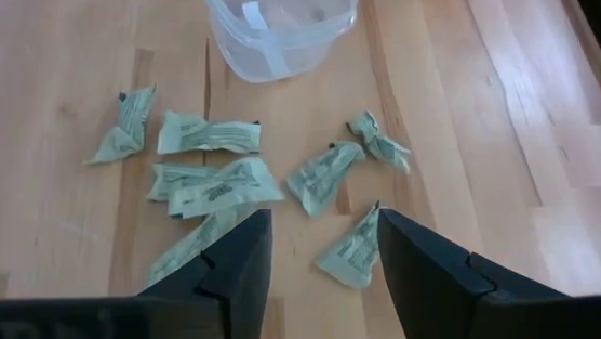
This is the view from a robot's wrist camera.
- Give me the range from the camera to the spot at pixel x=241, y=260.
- roughly 0.07 metres
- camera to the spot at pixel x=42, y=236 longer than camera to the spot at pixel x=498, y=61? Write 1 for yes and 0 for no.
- 0
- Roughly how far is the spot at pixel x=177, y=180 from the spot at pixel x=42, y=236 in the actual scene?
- roughly 0.07 metres
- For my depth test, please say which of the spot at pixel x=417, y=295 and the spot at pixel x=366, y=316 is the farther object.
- the spot at pixel x=366, y=316
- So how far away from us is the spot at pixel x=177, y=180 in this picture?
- roughly 0.19 metres
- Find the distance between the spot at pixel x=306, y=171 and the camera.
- roughly 0.21 metres
